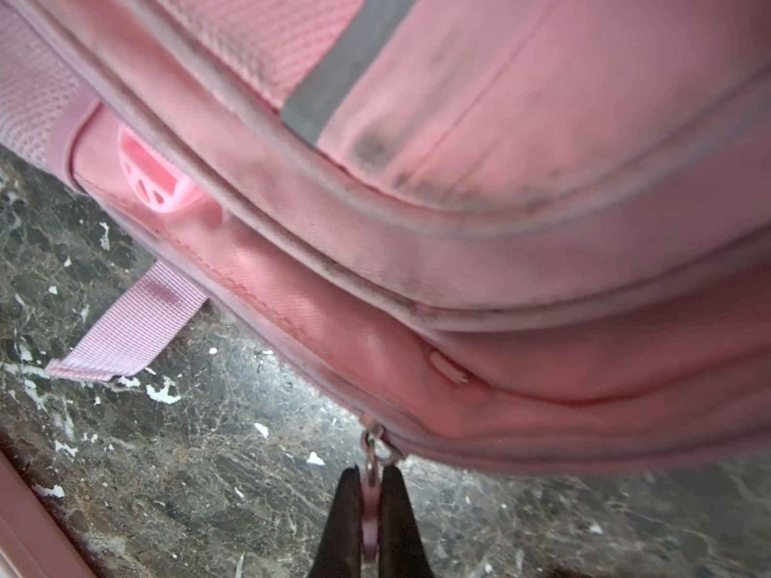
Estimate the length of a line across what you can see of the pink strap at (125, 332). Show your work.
Real size ≈ 2.7 cm
Endpoints: (106, 312), (151, 360)
Apparent size = √((151 − 106)² + (360 − 312)²) = 66 px
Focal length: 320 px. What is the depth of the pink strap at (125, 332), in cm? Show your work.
Depth = focal length × real size / apparent size = 320 × 2.7 / 66 = 13.1 cm
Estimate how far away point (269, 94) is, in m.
0.06
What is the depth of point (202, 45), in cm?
6.6
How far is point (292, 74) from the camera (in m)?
0.06
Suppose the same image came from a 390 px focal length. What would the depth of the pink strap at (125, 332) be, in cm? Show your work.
Depth = focal length × real size / apparent size = 390 × 2.7 / 66 = 16.0 cm
